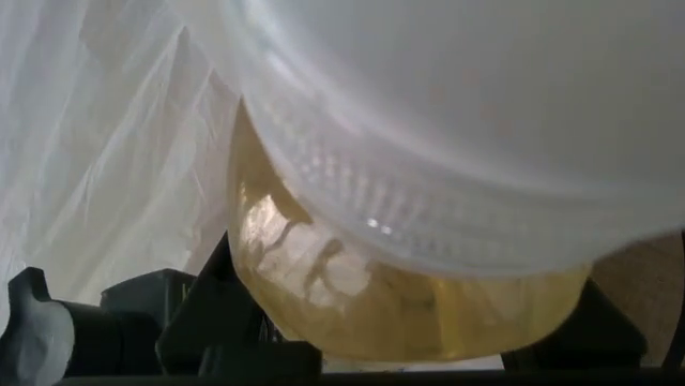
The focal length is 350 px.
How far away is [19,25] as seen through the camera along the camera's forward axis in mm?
382

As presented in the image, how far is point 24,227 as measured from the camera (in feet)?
0.921

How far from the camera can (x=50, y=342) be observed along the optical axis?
10.9 cm

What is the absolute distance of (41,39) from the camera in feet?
1.251

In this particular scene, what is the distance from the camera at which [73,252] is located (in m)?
0.255

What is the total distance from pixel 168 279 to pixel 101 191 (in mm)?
189

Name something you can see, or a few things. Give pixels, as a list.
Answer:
- bottle (407, 290)

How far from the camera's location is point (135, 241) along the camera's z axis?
24.5 cm

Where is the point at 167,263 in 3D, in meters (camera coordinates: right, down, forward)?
(-0.116, 0.048, 0.231)

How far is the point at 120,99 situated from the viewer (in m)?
0.337

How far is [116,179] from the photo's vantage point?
283 millimetres

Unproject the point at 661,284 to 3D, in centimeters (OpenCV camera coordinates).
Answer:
(14.8, 4.3, 16.0)
